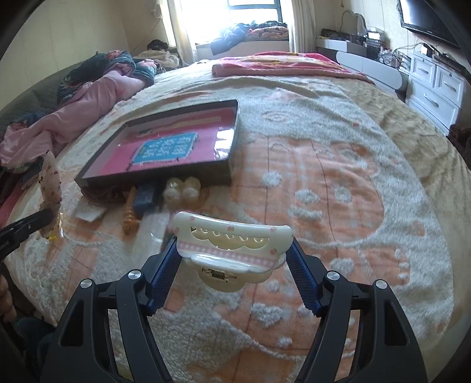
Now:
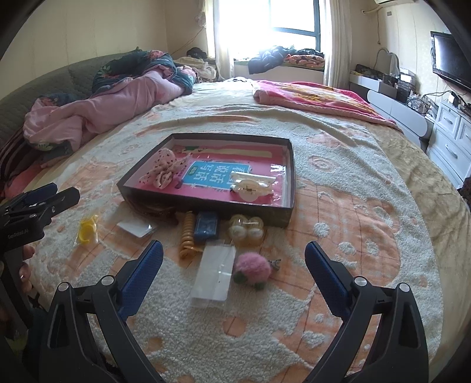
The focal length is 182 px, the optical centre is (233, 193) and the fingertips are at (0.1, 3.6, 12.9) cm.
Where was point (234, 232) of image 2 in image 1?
[168, 196]
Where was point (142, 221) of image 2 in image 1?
[95, 207]
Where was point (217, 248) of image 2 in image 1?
[153, 216]
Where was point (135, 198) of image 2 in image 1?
[90, 188]
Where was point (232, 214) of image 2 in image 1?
[167, 179]
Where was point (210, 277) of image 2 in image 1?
[143, 246]
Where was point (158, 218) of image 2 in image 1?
[106, 199]
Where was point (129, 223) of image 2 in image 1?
[85, 212]
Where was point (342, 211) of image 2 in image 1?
[299, 157]
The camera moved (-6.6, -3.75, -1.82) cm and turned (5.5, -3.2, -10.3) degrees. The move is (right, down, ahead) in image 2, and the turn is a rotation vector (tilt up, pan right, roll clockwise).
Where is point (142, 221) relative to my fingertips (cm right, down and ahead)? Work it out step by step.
In image 1: (95, 207)
Lens distortion: too large to triangulate
Depth ~ 24.7 cm
Right of the camera ~ -13.8 cm
Down from the camera ~ 4.3 cm
From the fingertips = (right, down, depth) - fingertips = (-13.8, 4.3, 24.7) - (0.1, 3.6, 12.9) = (-13.9, 0.7, 11.8) cm
Between the fingers? no
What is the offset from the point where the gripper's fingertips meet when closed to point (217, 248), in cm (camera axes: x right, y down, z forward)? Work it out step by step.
In image 1: (153, 216)
Lens distortion: too large to triangulate
Depth ~ 20.9 cm
Right of the camera ~ -1.9 cm
Down from the camera ~ 6.6 cm
From the fingertips = (right, down, depth) - fingertips = (-1.9, 6.6, 20.9) - (0.1, 3.6, 12.9) = (-2.0, 3.0, 8.0) cm
Between the fingers? no
